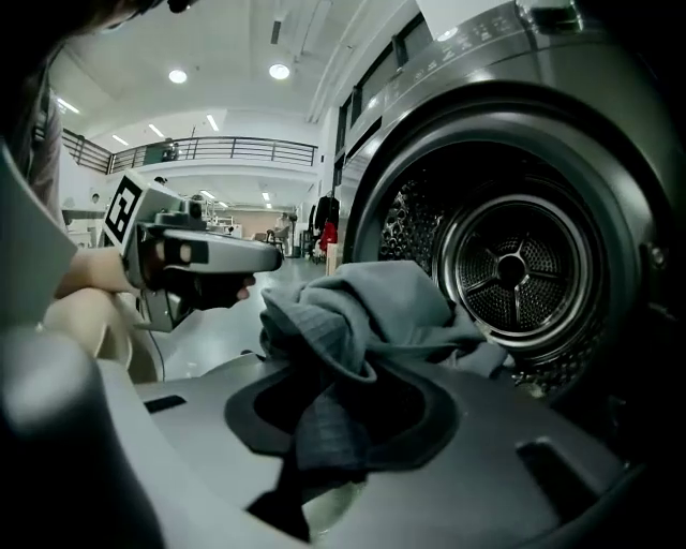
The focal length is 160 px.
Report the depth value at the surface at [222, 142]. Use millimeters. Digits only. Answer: 3419
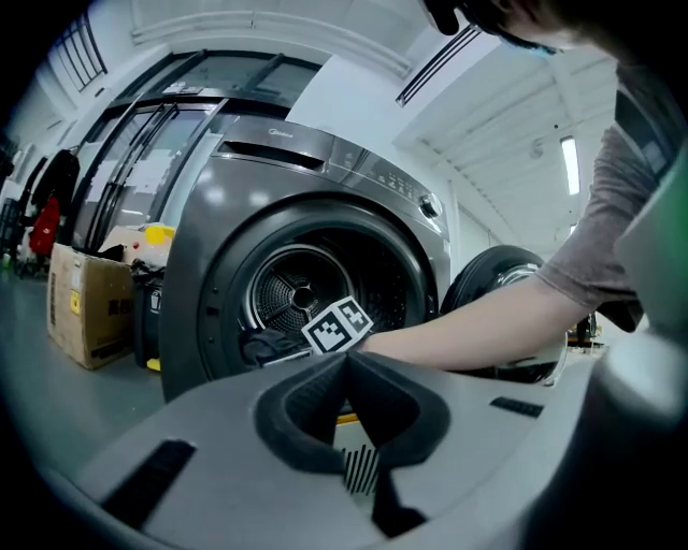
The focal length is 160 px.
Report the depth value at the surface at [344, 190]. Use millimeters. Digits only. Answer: 262
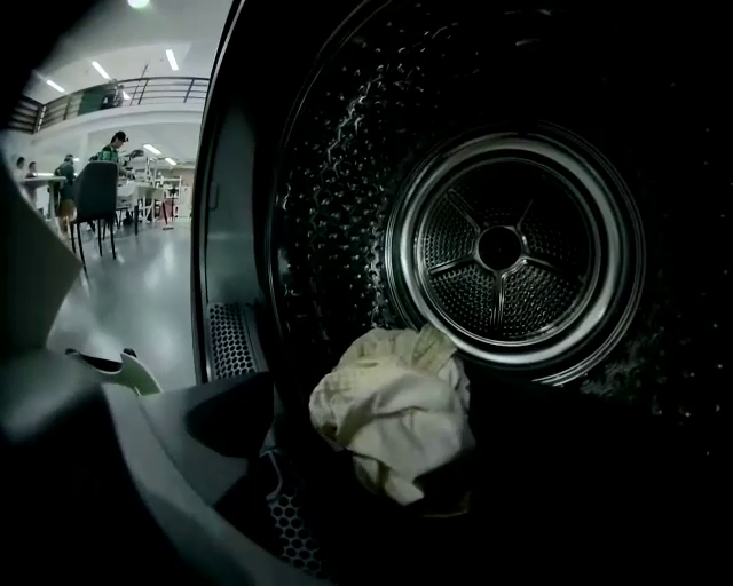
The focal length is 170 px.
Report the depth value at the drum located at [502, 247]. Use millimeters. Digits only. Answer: 303
